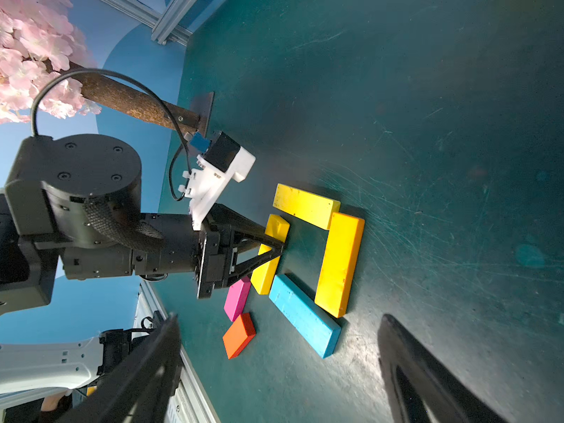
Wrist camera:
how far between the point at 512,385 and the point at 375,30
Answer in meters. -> 0.283 metres
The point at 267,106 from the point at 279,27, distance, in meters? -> 0.118 metres
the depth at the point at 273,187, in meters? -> 0.329 metres
